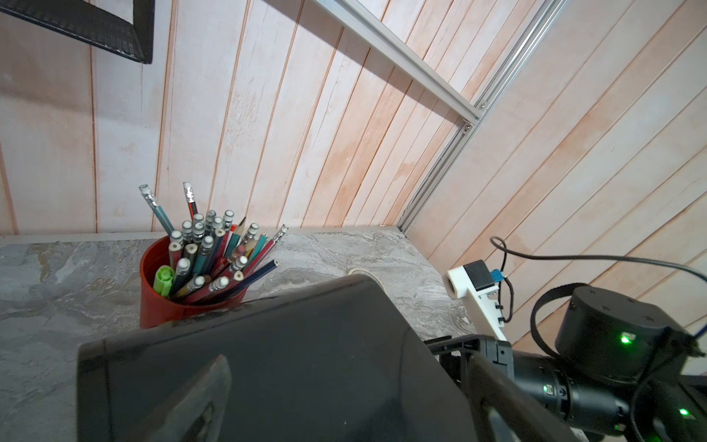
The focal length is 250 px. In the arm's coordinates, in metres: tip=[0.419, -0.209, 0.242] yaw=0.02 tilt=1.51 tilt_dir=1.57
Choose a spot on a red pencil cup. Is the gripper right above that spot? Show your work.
Red pencil cup: pixel (160, 310)
Going straight down, the gripper lands at: (304, 424)
Error right in the picture ≈ -0.110 m
Error up in the picture ≈ 0.085 m
Picture right, in the arm's axes = (cos(yaw), sin(yaw)) = (cos(0.02), sin(0.02)) = (1.000, 0.020)
Picture up, in the arm's axes = (-sin(yaw), cos(yaw)) = (-0.020, 1.000)
Move = error right * picture right + error up * picture up = -0.110 * (1.000, 0.020) + 0.085 * (-0.020, 1.000) = (-0.112, 0.083) m
Goal = tip + move = (0.419, -0.209) + (-0.112, 0.083) = (0.307, -0.126) m
Distance to move = sqrt((-0.112)^2 + 0.083^2) = 0.139 m
Lined up (within 0.02 m)? 0.139 >= 0.02, so no
